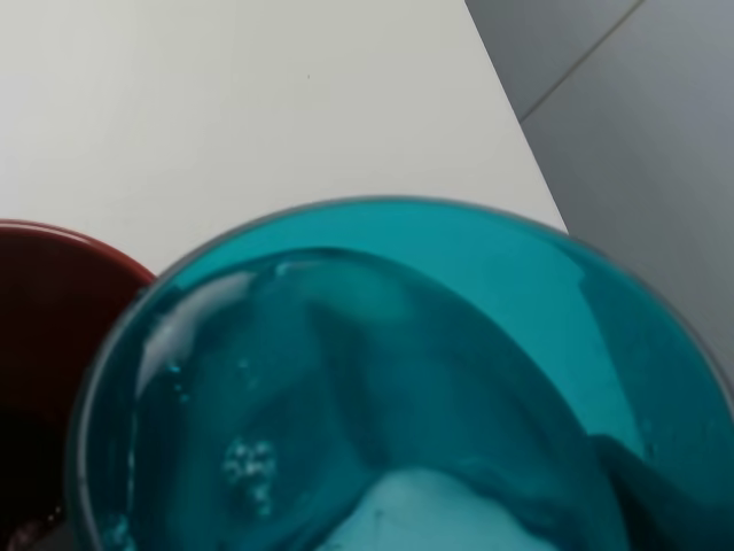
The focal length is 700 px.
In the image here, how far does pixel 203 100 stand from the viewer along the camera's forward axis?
31.9 centimetres

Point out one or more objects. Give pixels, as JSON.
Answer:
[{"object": "teal cup", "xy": [379, 380]}]

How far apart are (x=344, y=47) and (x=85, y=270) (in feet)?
0.852

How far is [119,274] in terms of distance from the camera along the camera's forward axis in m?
0.174

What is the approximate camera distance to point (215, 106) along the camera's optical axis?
12.66 inches

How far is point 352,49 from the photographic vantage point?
1.299ft

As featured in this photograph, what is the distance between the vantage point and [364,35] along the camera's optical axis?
407 millimetres

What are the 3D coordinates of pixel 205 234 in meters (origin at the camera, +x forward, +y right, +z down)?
(0.285, -0.067, -0.017)

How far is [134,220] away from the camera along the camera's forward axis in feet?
0.888

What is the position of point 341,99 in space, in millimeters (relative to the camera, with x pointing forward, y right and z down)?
(371, -15, -94)

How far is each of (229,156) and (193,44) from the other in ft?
0.207

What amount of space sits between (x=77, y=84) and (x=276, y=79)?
9.9 centimetres

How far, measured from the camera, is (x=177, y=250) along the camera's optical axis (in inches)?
10.80

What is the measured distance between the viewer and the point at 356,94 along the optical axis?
0.379 m

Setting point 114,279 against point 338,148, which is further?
point 338,148

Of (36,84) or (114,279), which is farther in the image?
(36,84)

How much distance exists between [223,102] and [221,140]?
23 mm

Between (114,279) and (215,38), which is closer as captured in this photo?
(114,279)
